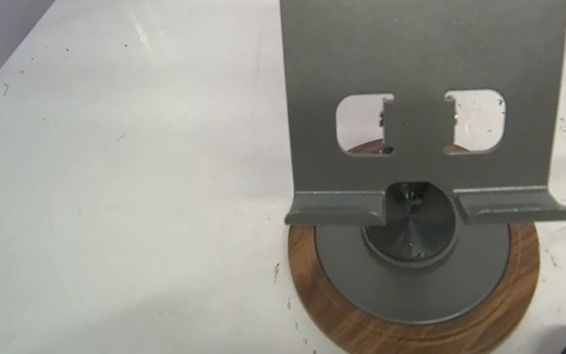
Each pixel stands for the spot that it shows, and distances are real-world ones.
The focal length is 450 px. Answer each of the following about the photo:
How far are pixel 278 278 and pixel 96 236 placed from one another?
8.6cm

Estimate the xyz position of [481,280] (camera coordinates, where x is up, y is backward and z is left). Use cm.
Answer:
(-3.3, -15.1, -6.9)

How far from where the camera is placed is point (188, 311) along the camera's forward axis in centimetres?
17.8

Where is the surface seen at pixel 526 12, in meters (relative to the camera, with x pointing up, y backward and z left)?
(0.035, -0.097, -0.056)

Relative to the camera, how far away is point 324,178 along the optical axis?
0.119 metres

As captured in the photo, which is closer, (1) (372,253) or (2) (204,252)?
(1) (372,253)

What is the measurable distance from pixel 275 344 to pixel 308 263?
2.9 centimetres

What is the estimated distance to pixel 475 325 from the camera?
0.475 feet

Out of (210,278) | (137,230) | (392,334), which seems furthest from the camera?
(137,230)

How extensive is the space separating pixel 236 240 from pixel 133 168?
71 millimetres

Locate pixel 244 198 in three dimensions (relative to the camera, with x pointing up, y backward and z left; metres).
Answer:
(-0.009, -0.204, 0.016)

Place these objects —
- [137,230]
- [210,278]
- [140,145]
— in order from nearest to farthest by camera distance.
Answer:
[210,278] < [137,230] < [140,145]

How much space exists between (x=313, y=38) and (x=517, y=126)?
0.054m

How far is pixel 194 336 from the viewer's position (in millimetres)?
171

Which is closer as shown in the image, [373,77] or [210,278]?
[373,77]

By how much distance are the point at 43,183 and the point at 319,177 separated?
0.561ft

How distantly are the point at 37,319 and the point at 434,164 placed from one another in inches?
6.45

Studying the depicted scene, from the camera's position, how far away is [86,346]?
17.8 centimetres

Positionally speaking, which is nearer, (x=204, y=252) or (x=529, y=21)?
(x=529, y=21)

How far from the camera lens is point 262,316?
17.0 cm

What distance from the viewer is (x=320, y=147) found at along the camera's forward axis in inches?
4.58

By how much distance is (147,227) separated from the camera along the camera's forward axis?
0.674 ft

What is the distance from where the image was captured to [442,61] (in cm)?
10.4
